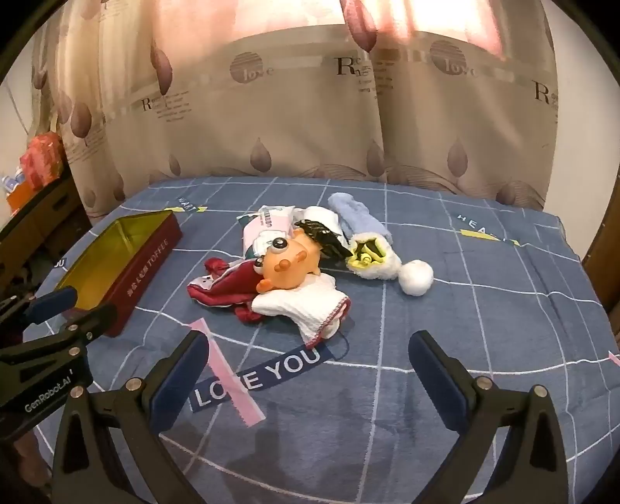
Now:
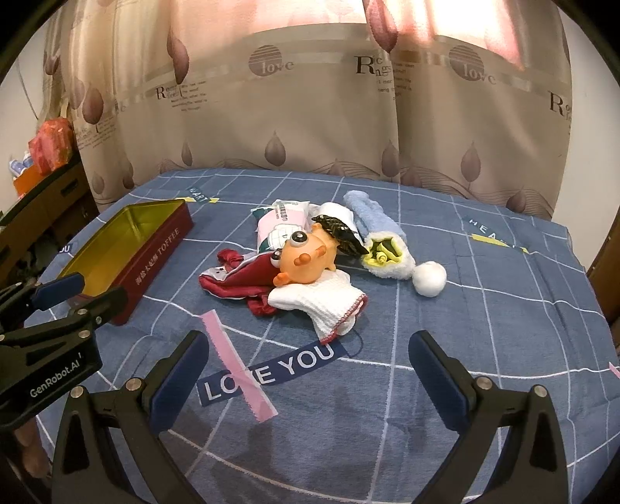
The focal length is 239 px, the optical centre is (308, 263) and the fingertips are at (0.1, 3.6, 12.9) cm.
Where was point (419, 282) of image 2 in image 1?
[405, 281]
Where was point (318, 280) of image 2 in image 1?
[301, 285]
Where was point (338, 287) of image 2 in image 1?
[321, 291]
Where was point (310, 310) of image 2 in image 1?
[293, 315]
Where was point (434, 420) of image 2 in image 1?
[422, 421]
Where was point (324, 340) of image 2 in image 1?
[309, 345]
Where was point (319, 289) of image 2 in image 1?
[301, 293]
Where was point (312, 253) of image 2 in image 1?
[292, 259]
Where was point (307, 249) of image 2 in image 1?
[287, 255]
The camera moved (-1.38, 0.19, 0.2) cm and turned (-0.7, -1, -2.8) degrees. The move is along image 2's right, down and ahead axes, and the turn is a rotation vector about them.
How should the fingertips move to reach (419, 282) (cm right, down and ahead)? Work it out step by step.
In image 1: (405, 281)
Lens distortion: too large to triangulate
Depth by eye ~ 24.7 cm
Right of the camera ~ 12.4 cm
Down from the camera ~ 2.1 cm
Offset = (right, down, depth) - fingertips = (12.4, 2.1, 24.7) - (0.1, 3.6, 12.9) = (12.3, -1.5, 11.8) cm
Between the fingers? no
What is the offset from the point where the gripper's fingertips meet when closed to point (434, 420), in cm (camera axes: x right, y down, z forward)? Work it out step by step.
In image 1: (422, 421)
Lens distortion: too large to triangulate
Depth by eye ~ 14.5 cm
Right of the camera ~ 10.4 cm
Down from the camera ~ 13.0 cm
Offset = (right, down, depth) - fingertips = (10.4, 13.0, 14.5) - (0.1, 3.6, 12.9) = (10.3, 9.4, 1.6) cm
Between the fingers? no
